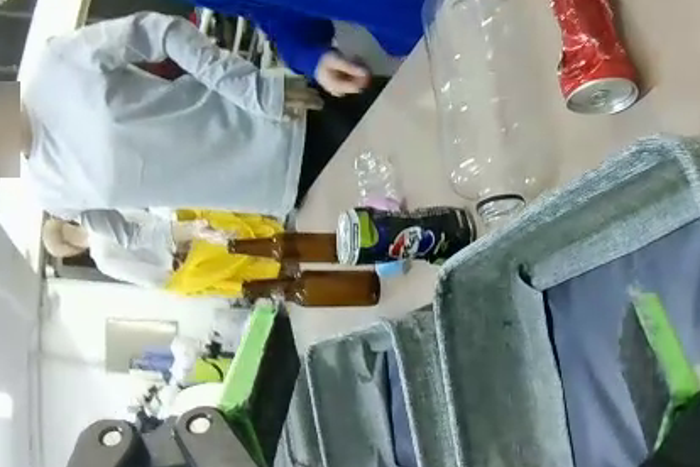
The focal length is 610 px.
### If things can only be pushed leftward in the camera's view, which of the red can at (599,78) or the black can at (374,236) should be pushed to widen the gap between them?
the black can

### Wiping the photo from its right edge toward its left edge, which gets reached sooner, the red can at (599,78) or the black can at (374,236)?
the red can

### Rebuilding this photo as paper cutout layers, should the red can at (599,78) be placed in front of the black can at (374,236)?
yes

